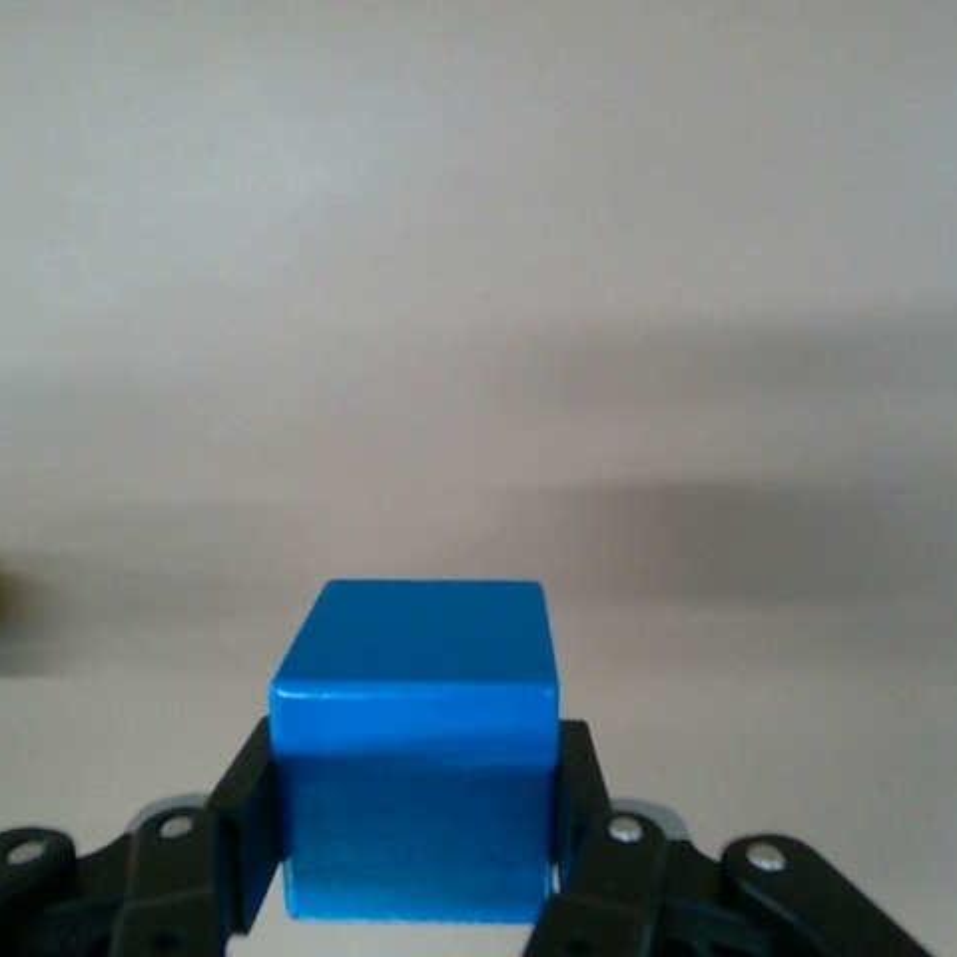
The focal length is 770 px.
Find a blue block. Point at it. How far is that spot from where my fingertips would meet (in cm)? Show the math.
Where the fingertips would meet: at (428, 762), depth ≈ 16.4 cm
Blue block: at (415, 688), depth ≈ 13.3 cm
Forward = object depth - fingertip depth = 13.3 - 16.4 = -3.1 cm
Right of the fingertips ≈ 0.0 cm
Down from the fingertips ≈ -2.4 cm
Distance = sqrt(forward^2 + right^2 + down^2) = sqrt((-3.1)^2 + 0.0^2 + (-2.4)^2) = 3.9 cm
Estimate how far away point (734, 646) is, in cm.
35.9
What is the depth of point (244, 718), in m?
0.40
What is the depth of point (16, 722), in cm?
41.1
